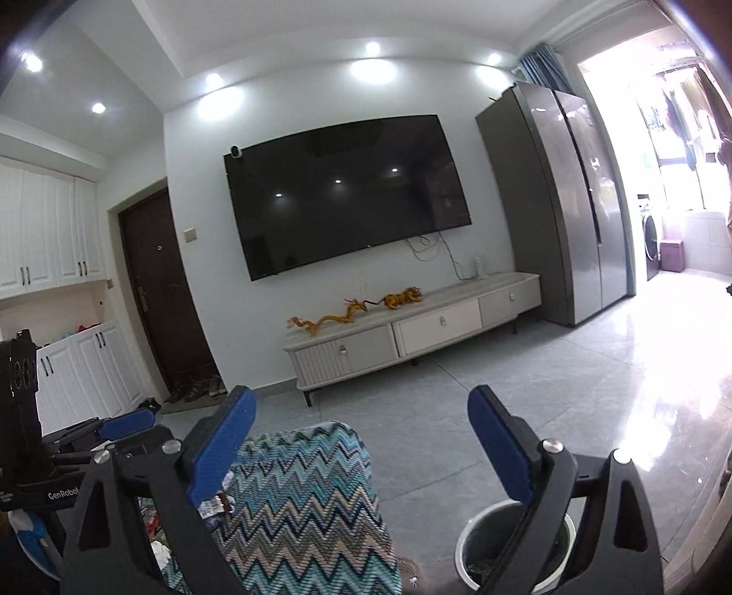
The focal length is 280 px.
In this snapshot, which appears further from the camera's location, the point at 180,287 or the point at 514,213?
the point at 180,287

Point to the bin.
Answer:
[463, 545]

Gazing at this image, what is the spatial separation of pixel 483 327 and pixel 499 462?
1.859 metres

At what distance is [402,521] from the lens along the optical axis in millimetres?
717

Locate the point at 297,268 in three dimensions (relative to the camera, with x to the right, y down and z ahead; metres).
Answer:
(-0.417, -0.256, 1.778)

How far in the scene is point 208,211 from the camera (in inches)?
64.24

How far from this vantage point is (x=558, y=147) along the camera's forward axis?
51.49 inches

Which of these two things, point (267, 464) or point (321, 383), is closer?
point (267, 464)

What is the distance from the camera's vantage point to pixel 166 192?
204.7cm

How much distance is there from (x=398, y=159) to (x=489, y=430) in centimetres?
194.1

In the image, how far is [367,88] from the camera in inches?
64.40

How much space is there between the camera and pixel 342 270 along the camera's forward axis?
1.827 meters

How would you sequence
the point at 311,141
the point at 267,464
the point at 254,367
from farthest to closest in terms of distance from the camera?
1. the point at 254,367
2. the point at 311,141
3. the point at 267,464

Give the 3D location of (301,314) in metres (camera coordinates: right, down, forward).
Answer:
(-0.402, 0.037, 1.831)

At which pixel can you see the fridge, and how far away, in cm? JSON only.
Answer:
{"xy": [576, 202], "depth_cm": 139.0}

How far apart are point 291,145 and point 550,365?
6.803ft

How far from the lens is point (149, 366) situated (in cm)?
215.0

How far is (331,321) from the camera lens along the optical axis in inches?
71.66

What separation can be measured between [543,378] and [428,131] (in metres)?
1.774
